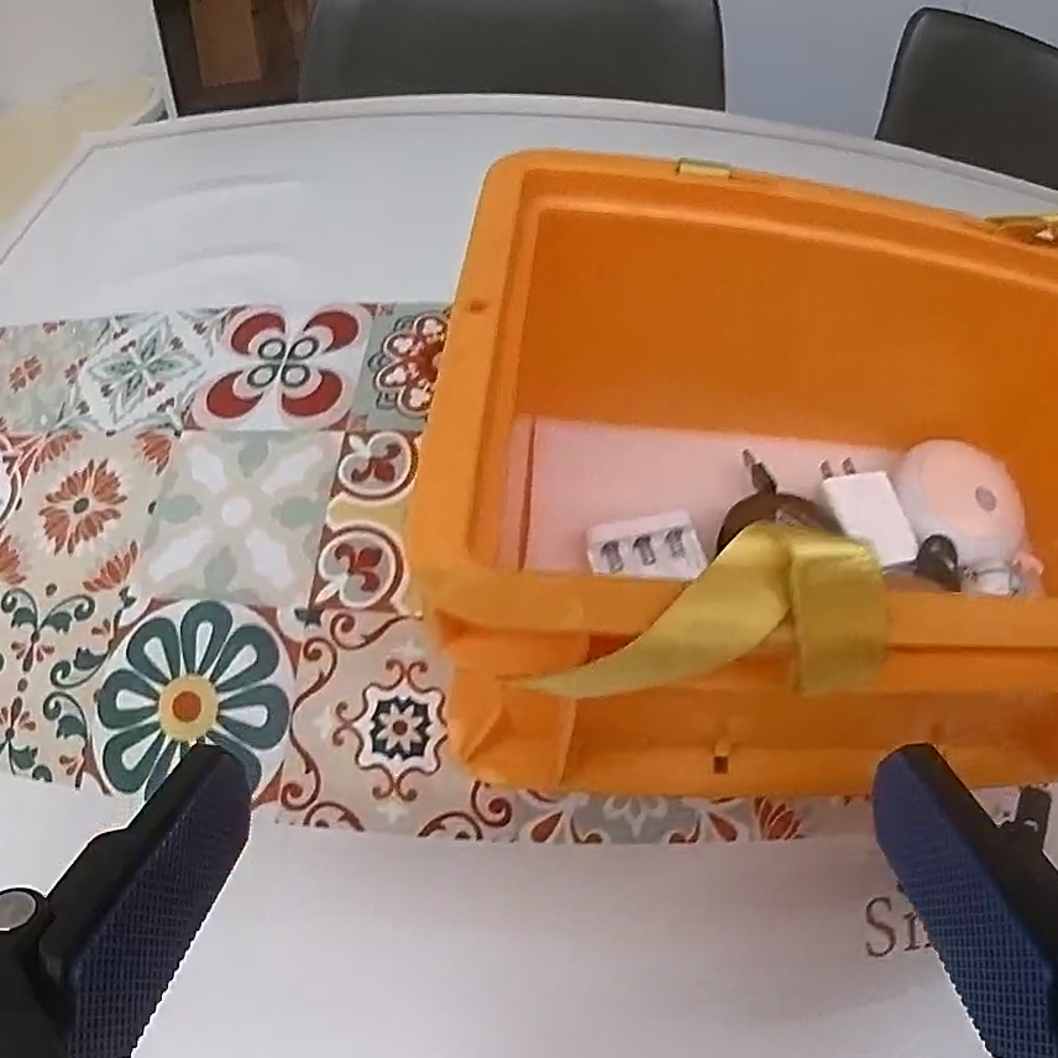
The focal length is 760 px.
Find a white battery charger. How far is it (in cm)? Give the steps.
Pixel: (644, 549)
Endpoints: (587, 546), (701, 546)
Apparent size = 701 − 587 = 114 px
Actual size ≈ 4.7 cm
Distance from the camera = focal length × actual size / apparent size = 760 × 4.7 / 114 = 31.3 cm
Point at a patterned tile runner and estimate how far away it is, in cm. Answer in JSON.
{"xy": [76, 537], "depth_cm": 32.5}
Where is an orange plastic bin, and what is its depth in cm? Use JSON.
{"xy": [817, 339], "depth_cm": 30.6}
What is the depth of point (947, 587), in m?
0.29
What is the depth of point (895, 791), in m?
0.10
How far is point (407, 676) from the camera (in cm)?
30.0
